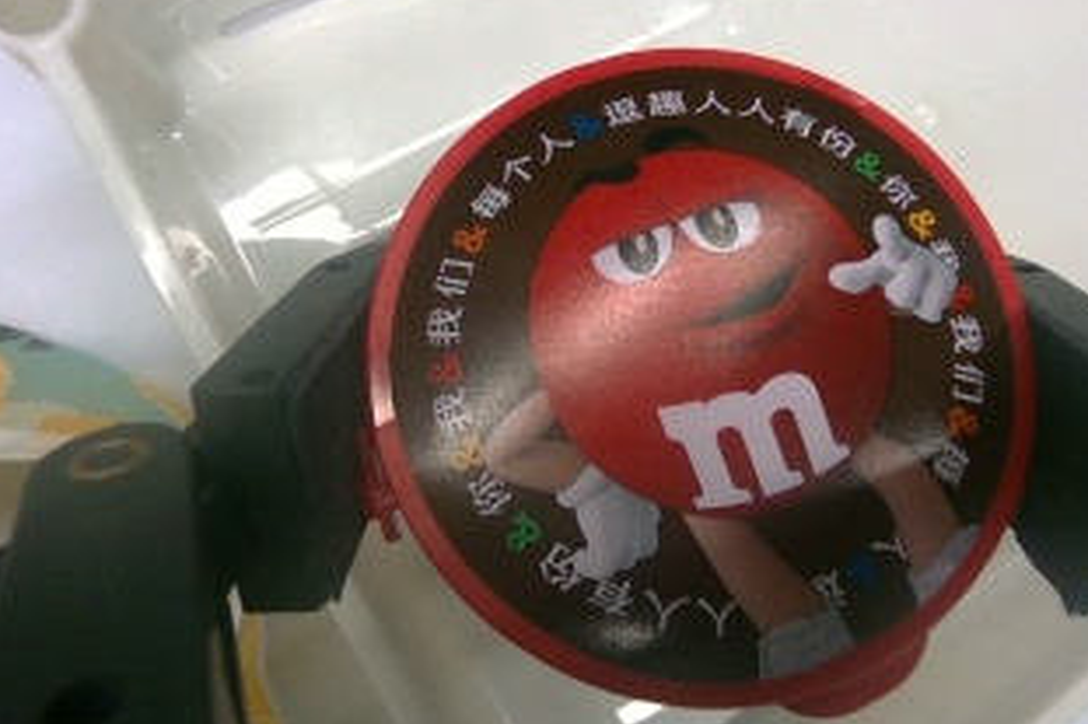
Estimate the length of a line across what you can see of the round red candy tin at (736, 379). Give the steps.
Physical size ~ 7.0 cm
Opposite edges: (368, 357), (1028, 397)
Size in the image = sqrt((1028 - 368)**2 + (397 - 357)**2) = 661 px
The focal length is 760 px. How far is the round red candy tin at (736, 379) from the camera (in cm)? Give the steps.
Depth = focal length * physical size / size in the image = 760 * 7.0 / 661 = 8.0 cm
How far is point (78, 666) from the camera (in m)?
0.046
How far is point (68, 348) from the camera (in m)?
0.141
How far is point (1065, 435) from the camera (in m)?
0.078
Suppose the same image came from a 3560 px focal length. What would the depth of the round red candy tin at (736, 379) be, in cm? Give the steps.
Depth = focal length * physical size / size in the image = 3560 * 7.0 / 661 = 37.7 cm
